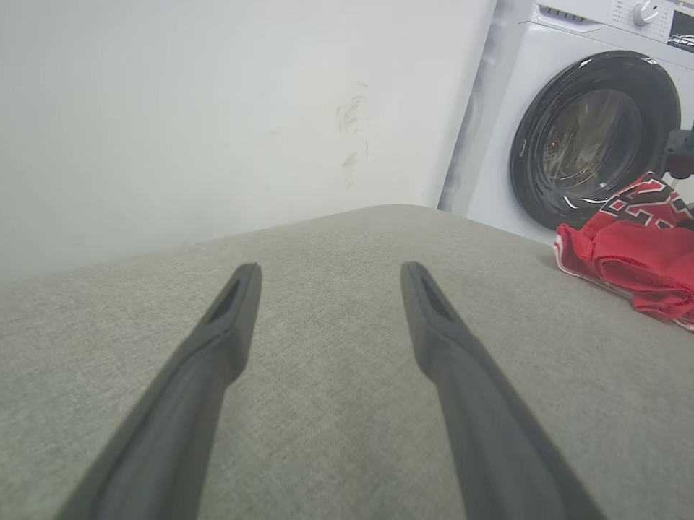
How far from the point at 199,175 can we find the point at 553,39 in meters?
0.949

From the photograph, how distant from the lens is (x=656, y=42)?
31.96 inches

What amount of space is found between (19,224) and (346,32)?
53.4cm

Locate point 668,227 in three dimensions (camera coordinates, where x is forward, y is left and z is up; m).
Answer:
(0.322, -0.300, 0.030)

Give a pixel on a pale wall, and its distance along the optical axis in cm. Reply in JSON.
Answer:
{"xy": [173, 123], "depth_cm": 42.0}

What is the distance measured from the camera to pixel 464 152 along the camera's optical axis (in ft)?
3.535

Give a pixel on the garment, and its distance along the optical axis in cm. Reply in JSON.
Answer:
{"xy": [660, 271], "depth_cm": 30.6}

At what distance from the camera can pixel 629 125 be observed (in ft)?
2.940

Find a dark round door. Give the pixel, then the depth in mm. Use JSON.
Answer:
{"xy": [595, 136], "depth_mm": 939}

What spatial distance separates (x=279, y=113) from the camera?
21.02 inches

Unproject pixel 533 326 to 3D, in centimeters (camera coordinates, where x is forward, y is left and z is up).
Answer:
(25.4, -13.3, -4.7)

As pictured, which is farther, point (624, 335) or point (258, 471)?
point (624, 335)

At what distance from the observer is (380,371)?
0.586 ft

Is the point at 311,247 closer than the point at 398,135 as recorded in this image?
Yes

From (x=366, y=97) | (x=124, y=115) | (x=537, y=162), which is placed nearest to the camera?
(x=124, y=115)

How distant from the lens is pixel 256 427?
13.8 centimetres

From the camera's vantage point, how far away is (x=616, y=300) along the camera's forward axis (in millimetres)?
331

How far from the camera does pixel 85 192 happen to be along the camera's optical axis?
0.375 meters

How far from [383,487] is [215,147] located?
460 mm

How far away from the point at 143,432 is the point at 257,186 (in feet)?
1.727
